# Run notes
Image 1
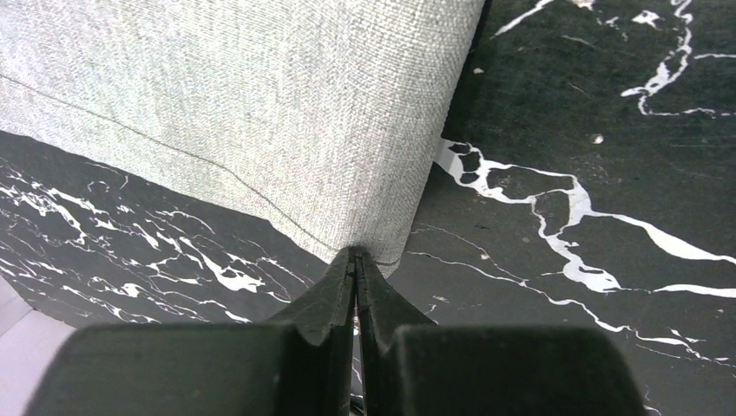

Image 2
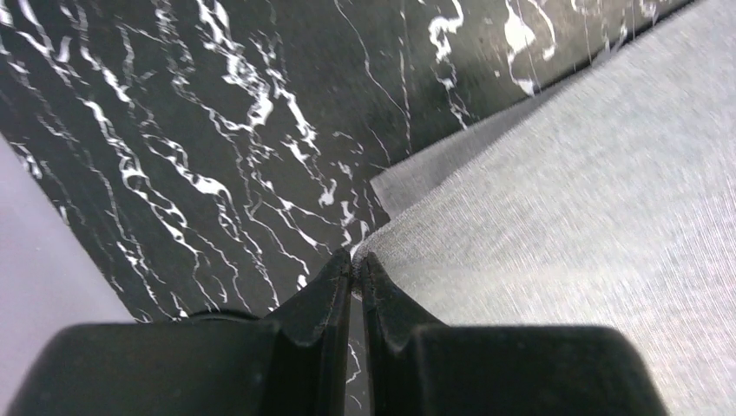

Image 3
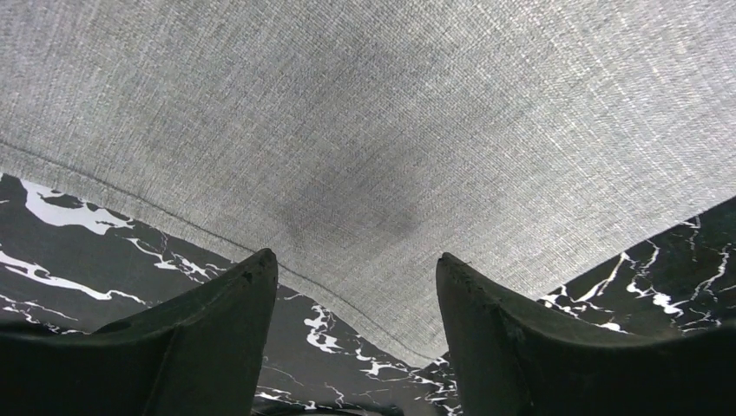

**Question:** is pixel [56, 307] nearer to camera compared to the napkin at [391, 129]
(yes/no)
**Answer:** No.

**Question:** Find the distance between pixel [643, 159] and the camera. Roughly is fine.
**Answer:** 144 millimetres.

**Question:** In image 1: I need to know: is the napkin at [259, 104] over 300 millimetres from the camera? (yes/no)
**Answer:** No.

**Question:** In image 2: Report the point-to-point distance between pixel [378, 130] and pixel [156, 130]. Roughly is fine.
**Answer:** 183 millimetres.

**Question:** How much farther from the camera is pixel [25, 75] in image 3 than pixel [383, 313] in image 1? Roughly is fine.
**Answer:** 34 millimetres.

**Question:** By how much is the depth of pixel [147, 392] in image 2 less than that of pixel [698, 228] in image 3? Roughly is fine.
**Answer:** 145 millimetres.

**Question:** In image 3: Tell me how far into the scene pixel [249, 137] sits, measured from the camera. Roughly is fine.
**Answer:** 135 millimetres.

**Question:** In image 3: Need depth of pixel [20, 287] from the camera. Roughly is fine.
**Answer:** 186 millimetres.

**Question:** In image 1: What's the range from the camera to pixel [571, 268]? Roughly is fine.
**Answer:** 139 millimetres.

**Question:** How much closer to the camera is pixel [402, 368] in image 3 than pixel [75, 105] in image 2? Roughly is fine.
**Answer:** 54 millimetres.

